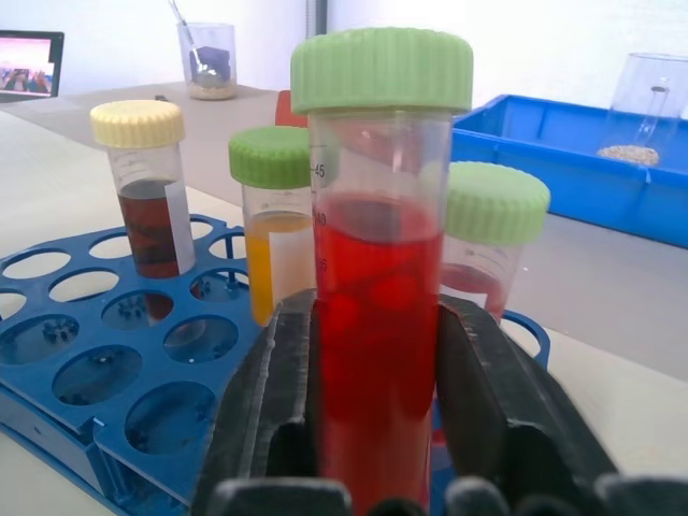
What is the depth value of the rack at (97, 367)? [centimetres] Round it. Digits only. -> 16
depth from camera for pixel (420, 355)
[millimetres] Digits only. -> 83
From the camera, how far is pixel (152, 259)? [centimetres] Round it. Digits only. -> 19
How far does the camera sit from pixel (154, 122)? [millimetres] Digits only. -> 162
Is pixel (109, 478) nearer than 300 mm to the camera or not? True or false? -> true
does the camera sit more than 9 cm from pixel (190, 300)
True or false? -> true
